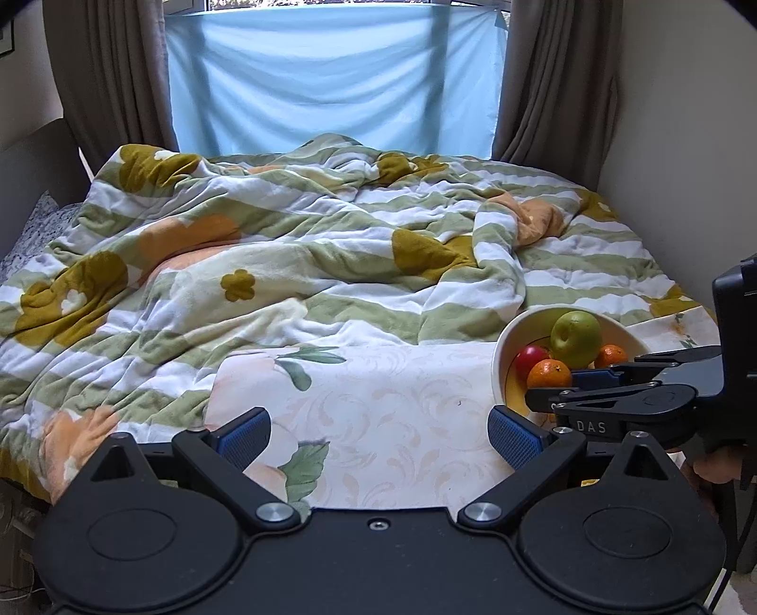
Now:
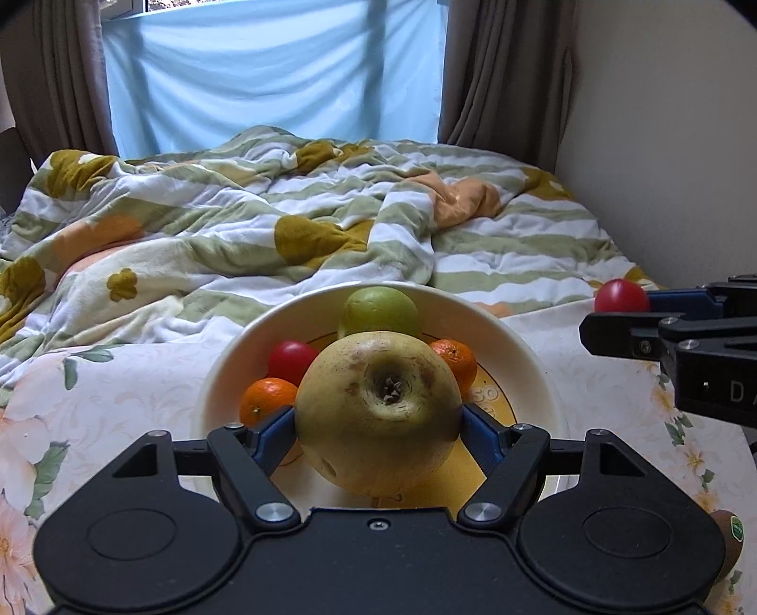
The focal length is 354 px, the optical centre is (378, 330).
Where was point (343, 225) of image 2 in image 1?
[441, 239]
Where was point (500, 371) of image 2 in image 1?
hidden
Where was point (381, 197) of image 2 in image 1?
[470, 215]
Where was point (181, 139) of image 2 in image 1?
[243, 141]
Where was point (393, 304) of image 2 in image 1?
[594, 323]
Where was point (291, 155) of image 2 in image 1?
[372, 166]
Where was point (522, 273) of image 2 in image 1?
[590, 289]
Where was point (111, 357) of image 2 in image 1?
[343, 359]
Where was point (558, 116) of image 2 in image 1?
[603, 139]
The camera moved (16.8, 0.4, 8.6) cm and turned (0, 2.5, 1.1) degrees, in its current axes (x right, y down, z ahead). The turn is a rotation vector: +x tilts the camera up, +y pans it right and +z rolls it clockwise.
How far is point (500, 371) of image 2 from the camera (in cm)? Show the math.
Same point in image 1: hidden, so can't triangulate
Estimated depth ≈ 20.7 cm
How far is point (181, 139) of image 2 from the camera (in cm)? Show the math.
Same point in image 1: (243, 141)
Lens distortion: too large to triangulate
Estimated depth ≈ 107.4 cm
